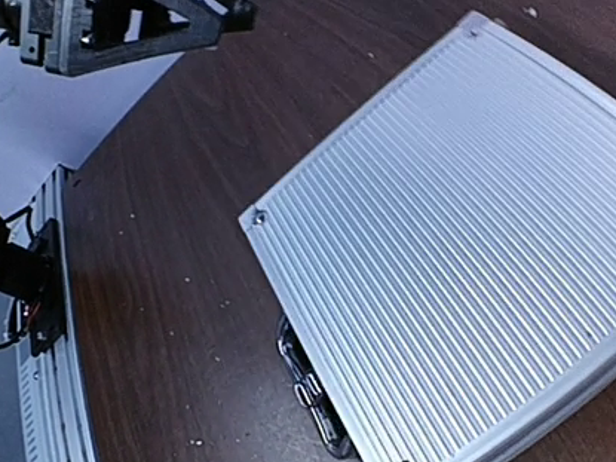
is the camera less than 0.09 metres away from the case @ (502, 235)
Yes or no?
no
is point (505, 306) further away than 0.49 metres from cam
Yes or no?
no
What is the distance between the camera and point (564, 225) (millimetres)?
Estimated at 208 millimetres.
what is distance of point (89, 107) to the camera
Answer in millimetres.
It's about 671 millimetres away.
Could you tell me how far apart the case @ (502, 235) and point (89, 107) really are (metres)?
About 0.631 metres, straight-line.
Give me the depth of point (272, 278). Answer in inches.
The camera is 11.3 inches from point (272, 278).
